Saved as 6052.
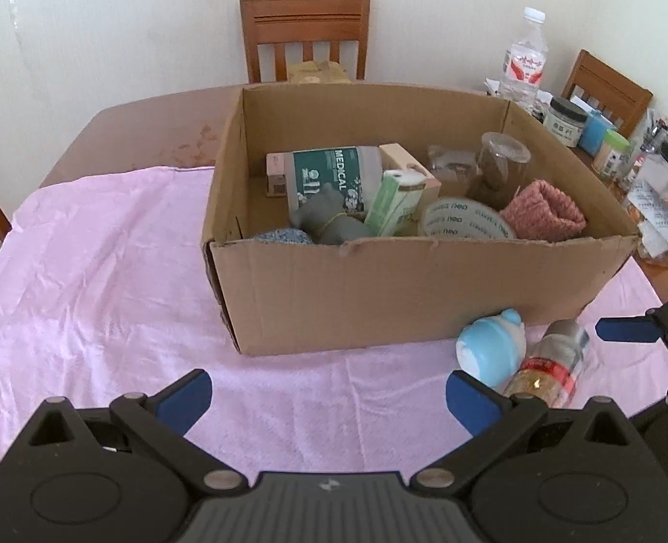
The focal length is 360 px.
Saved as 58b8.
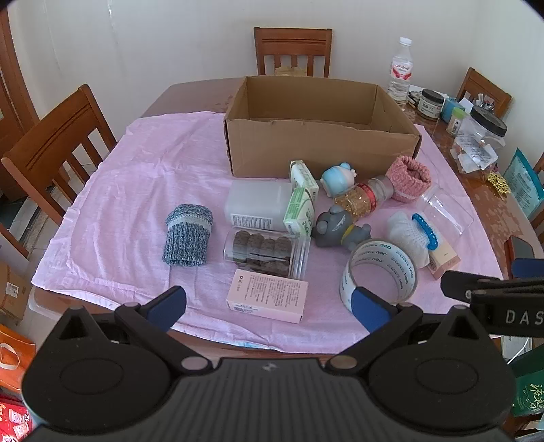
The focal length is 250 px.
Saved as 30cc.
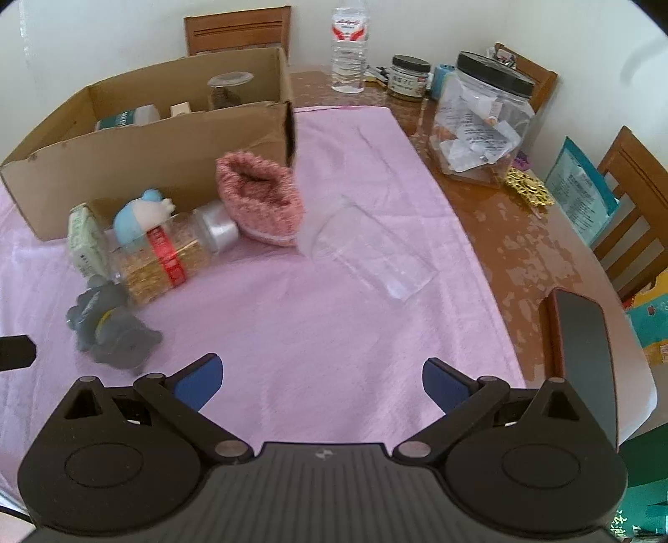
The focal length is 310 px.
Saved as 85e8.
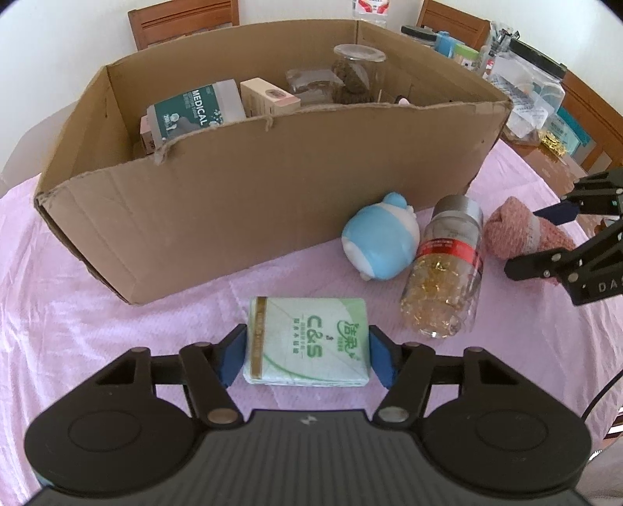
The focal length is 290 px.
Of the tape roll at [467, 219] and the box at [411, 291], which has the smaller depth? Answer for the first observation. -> It's the box.
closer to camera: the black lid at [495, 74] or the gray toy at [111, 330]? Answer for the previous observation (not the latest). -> The gray toy, I think.
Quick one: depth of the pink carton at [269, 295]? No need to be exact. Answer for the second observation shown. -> 246 mm from the camera.
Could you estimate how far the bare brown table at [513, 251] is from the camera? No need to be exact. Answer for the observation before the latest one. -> The bare brown table at [513, 251] sits about 260 mm away.
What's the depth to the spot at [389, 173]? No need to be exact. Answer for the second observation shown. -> Looks like 331 mm.
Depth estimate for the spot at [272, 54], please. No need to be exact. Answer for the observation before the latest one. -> Looks like 302 mm.
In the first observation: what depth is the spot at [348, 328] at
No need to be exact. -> About 215 mm from the camera.
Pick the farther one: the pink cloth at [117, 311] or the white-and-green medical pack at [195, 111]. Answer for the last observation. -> The white-and-green medical pack is farther.
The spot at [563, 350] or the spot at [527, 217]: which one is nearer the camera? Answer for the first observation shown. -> The spot at [563, 350] is nearer the lens.
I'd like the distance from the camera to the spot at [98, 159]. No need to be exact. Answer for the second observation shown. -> Close to 650 mm.
